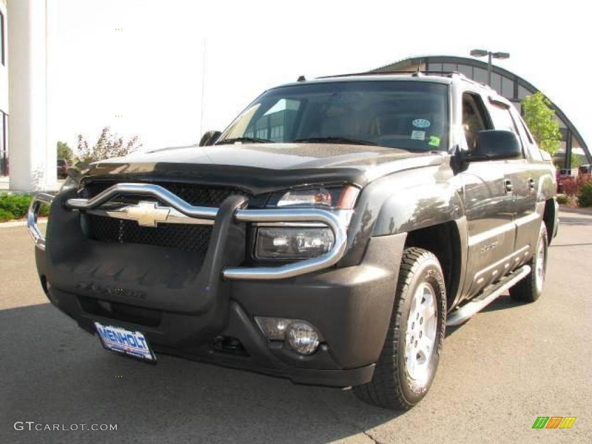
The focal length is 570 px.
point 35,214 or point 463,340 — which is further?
point 463,340

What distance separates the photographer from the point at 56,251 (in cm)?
300

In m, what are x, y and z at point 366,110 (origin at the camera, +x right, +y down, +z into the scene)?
(0.50, -0.78, 4.02)

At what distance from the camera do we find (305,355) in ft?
8.55

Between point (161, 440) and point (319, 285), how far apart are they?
1.10 m

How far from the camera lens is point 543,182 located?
5676 millimetres

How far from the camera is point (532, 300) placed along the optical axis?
5.92 meters

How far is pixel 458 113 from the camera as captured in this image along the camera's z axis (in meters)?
3.97

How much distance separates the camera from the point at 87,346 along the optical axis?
161 inches

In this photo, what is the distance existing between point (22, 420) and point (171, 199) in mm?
1398

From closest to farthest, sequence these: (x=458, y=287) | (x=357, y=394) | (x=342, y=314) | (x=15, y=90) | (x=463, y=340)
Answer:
(x=342, y=314) → (x=357, y=394) → (x=458, y=287) → (x=463, y=340) → (x=15, y=90)

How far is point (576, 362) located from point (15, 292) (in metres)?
4.96

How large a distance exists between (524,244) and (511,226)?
637 millimetres

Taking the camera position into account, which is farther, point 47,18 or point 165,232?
point 47,18

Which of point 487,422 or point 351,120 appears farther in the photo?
point 351,120

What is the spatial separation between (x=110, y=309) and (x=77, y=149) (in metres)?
16.5

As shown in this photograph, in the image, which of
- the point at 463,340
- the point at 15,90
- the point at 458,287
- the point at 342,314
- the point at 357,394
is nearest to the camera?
the point at 342,314

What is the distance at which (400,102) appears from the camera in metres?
3.99

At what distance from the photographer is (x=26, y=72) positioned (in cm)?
1564

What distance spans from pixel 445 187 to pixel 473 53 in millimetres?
23917

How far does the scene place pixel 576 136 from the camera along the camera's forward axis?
72.8m

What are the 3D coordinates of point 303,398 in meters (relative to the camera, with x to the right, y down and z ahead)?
(0.04, 1.02, 3.31)

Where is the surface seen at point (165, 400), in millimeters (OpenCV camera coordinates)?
(-733, 998, 3217)
